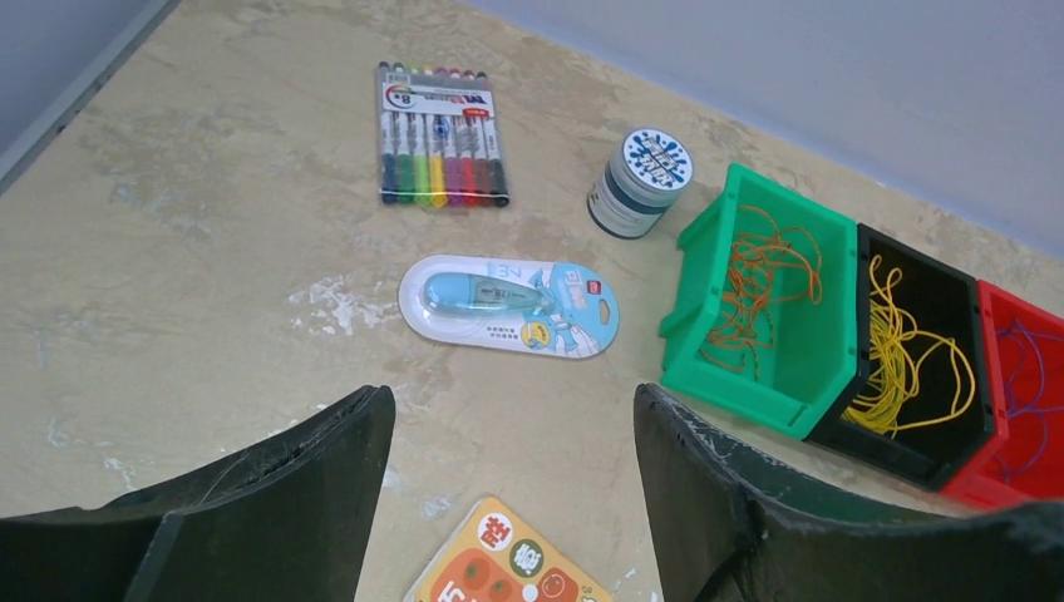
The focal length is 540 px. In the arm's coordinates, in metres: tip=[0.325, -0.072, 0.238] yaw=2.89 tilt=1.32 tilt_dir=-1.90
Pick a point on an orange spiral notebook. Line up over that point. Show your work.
Orange spiral notebook: pixel (497, 563)
Spot straight below the gripper: (426, 501)
Offset right in the picture ~ 0.044 m
Offset up in the picture ~ -0.036 m
Picture right, in the arm's axes = (cos(yaw), sin(yaw)) = (cos(2.89), sin(2.89)) = (-0.969, 0.249)
Picture up, in the arm's axes = (-sin(yaw), cos(yaw)) = (-0.249, -0.969)
Move = offset right * picture right + offset up * picture up = 0.044 * (-0.969, 0.249) + (-0.036) * (-0.249, -0.969) = (-0.034, 0.046) m
Target = tip + move = (0.325, -0.072) + (-0.034, 0.046) = (0.291, -0.026) m
Distance to move = sqrt((-0.034)**2 + 0.046**2) = 0.057 m
Already lined up (within 0.02 m)? 0.057 >= 0.02, so no
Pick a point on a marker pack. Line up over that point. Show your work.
Marker pack: pixel (441, 151)
Spot straight below the gripper: (426, 501)
Offset right in the picture ~ -0.016 m (measured parallel to the ground, though from here the point appears right of the landing spot)
Offset up in the picture ~ 0.265 m
Picture right, in the arm's axes = (cos(yaw), sin(yaw)) = (cos(2.89), sin(2.89)) = (-0.969, 0.249)
Picture up, in the arm's axes = (-sin(yaw), cos(yaw)) = (-0.249, -0.969)
Move = offset right * picture right + offset up * picture up = -0.016 * (-0.969, 0.249) + 0.265 * (-0.249, -0.969) = (-0.050, -0.261) m
Target = tip + move = (0.325, -0.072) + (-0.050, -0.261) = (0.275, -0.333) m
Distance to move = sqrt((-0.050)**2 + (-0.261)**2) = 0.266 m
Already lined up (within 0.02 m)? 0.266 >= 0.02, so no
